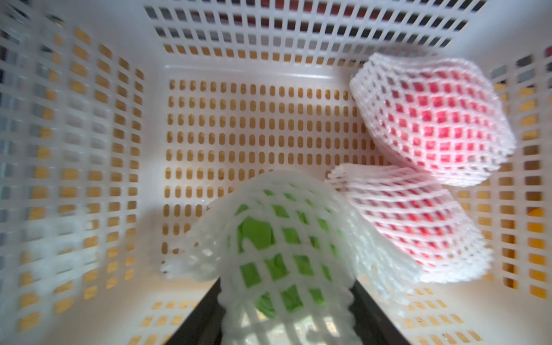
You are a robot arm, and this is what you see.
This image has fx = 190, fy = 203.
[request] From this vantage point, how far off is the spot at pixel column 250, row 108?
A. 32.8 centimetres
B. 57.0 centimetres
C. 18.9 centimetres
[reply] C
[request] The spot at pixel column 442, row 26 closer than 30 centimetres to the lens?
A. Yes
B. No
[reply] A
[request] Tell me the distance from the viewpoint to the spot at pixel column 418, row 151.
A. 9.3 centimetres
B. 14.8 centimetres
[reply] B
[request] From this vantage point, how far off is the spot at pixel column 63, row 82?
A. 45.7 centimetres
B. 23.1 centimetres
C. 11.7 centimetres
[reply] C
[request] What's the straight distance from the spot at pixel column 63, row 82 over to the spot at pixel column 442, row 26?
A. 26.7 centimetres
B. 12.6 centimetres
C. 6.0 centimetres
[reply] A
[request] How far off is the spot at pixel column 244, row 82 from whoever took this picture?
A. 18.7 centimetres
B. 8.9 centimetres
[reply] A
